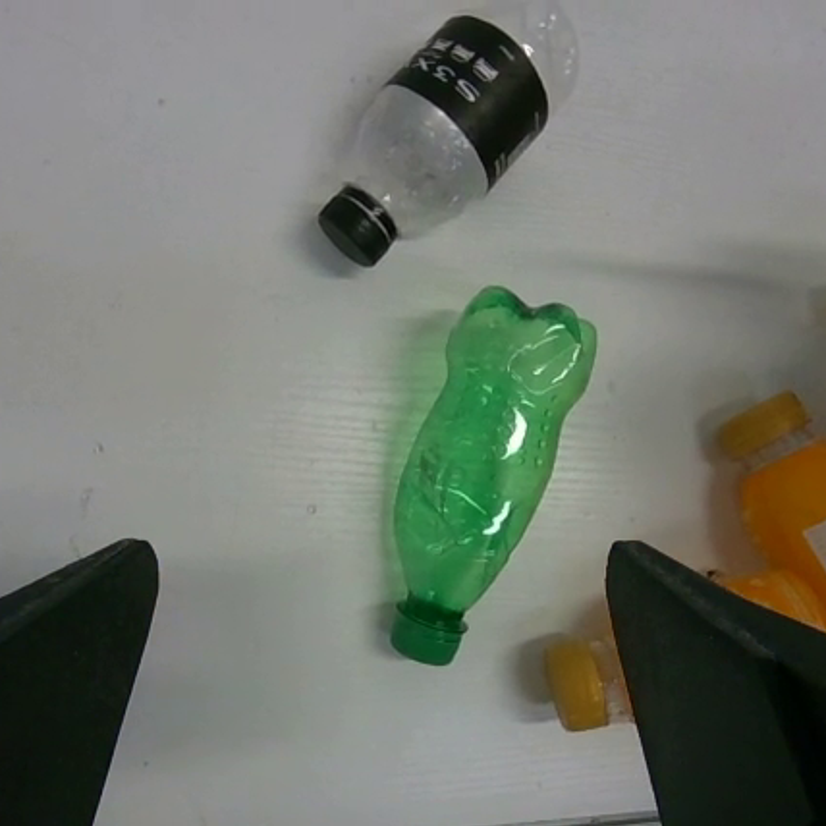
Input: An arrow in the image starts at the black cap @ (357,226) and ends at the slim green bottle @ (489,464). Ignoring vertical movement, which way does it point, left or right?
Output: right
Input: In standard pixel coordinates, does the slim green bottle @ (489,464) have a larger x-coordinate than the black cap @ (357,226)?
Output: yes
